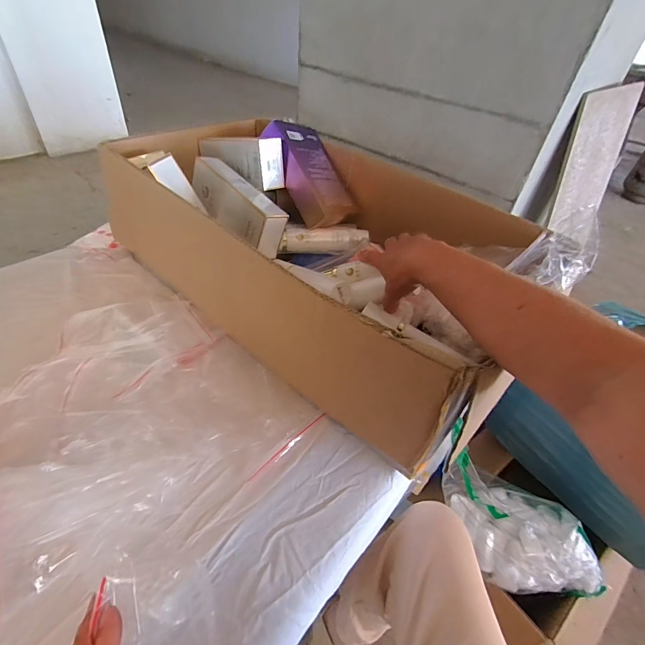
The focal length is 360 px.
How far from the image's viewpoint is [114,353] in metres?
0.496

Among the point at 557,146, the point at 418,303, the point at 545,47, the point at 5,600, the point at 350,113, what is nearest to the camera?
the point at 5,600

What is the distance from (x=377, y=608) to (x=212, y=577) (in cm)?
39.0

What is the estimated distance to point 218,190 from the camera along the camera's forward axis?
0.598 m

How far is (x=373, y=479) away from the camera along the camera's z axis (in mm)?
453

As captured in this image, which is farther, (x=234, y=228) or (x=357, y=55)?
(x=357, y=55)

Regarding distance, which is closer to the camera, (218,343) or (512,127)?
(218,343)

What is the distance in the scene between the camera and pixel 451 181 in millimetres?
762

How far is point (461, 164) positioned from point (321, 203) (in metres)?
0.336

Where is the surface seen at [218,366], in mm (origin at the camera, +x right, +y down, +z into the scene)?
(-148, 63, 505)

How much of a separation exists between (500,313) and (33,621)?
0.497 meters

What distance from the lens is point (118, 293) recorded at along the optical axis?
2.110 ft

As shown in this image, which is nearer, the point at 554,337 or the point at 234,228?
the point at 554,337

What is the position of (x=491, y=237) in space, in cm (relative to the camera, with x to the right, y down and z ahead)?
(27.0, -13.6, 57.0)

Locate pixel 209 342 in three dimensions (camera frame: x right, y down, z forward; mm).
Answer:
(-170, 30, 538)

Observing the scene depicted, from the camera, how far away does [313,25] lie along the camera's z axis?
0.806 meters

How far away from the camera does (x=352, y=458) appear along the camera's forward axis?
1.527 feet

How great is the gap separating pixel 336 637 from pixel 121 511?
2.126ft

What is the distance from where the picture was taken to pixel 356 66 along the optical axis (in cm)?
81.0

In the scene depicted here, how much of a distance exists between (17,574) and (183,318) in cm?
33.4

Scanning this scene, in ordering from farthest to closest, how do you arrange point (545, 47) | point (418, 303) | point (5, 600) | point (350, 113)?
point (350, 113), point (545, 47), point (418, 303), point (5, 600)

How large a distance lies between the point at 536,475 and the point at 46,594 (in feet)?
3.180

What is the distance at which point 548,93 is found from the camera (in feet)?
1.962
